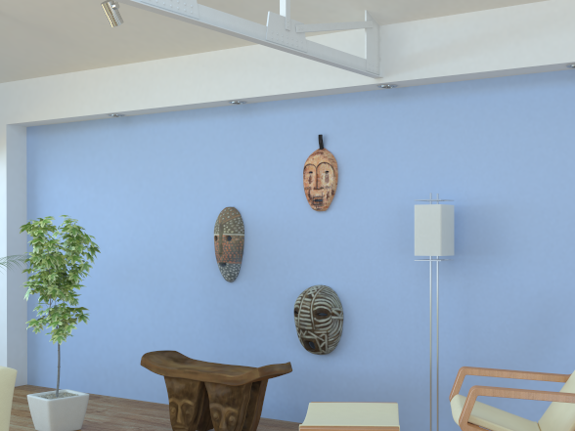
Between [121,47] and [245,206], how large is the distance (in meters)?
1.46

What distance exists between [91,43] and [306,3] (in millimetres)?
1912

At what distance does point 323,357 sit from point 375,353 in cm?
41

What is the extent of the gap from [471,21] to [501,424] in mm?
2315

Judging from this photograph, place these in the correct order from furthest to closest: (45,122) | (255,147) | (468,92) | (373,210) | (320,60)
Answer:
(45,122)
(255,147)
(373,210)
(468,92)
(320,60)

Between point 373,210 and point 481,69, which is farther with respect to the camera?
point 373,210

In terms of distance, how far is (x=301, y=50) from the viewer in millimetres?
4636

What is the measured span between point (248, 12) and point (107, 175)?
2.13 meters

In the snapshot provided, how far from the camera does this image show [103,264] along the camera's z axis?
23.0 ft

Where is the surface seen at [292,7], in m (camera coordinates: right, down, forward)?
(0.04, -1.27, 5.34)

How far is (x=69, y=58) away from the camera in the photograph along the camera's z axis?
265 inches

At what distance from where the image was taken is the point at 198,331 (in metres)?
6.41

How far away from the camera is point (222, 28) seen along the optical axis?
13.4 feet

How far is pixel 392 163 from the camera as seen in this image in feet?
17.9

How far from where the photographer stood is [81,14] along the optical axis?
19.8 ft

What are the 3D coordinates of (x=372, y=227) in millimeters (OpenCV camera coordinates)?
(543, 75, 5539)

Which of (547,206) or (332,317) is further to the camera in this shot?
(332,317)

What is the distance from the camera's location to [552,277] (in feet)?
15.8

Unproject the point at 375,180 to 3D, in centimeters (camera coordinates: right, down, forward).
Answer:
(57, -23, 553)

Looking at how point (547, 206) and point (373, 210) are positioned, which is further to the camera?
point (373, 210)

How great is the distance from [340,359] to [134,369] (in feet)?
6.29

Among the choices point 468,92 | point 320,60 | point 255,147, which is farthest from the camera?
point 255,147

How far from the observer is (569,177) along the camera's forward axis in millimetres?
4779
